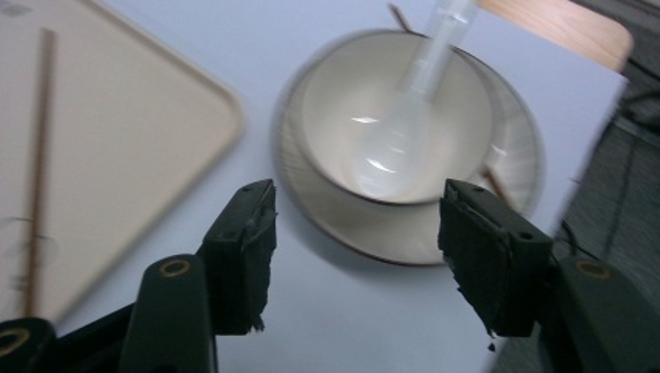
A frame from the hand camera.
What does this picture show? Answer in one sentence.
A dark gripper is positioned over a white surface in front of a pale bowl that holds a white spoon and sits on a plate, with a beige tray and a thin brown stick at the left.

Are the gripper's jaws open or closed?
Open

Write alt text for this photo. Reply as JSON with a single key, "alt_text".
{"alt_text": "A white spoon resting in a pale bowl on a plate, seen between the dark jaws of a gripper, with a beige tray to the left."}

The bowl at column 335, row 123 is how far from the camera? I need it in centimetres. Round it. Number only.
21

